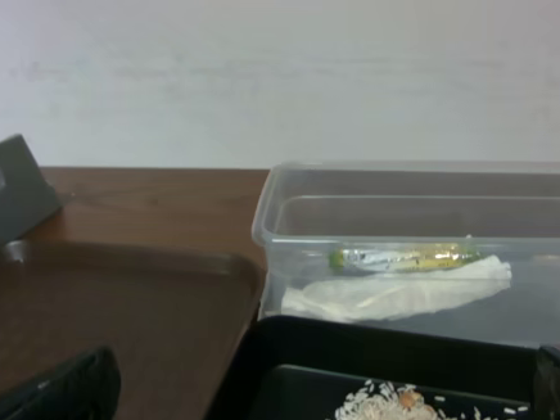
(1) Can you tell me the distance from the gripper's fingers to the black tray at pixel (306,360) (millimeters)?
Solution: About 215 mm.
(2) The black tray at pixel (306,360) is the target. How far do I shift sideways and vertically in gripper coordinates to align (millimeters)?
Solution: Left 10 mm, down 140 mm.
